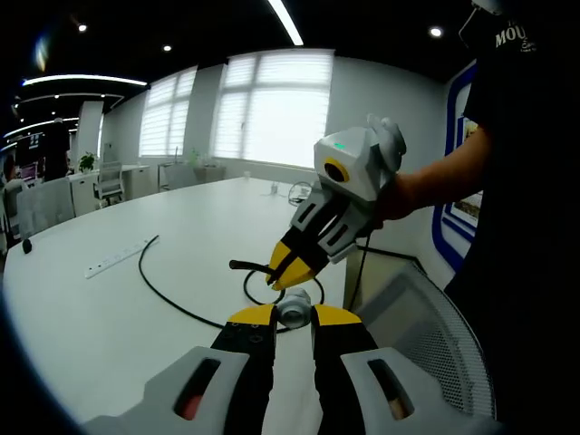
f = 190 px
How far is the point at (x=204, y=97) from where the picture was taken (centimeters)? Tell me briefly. The distance between the lens and the point at (x=204, y=97) is 258.3 centimeters.
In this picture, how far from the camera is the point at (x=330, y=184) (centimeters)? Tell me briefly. In camera coordinates, the point at (x=330, y=184) has a depth of 20.9 centimeters.
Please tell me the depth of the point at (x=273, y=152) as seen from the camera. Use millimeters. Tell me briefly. The camera is separated from the point at (x=273, y=152) by 2564 millimeters.
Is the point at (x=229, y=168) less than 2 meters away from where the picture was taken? no
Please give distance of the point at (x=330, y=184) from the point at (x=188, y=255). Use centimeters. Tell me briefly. distance from the point at (x=330, y=184) to the point at (x=188, y=255) is roughly 46.8 centimeters
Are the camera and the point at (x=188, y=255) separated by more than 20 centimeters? yes
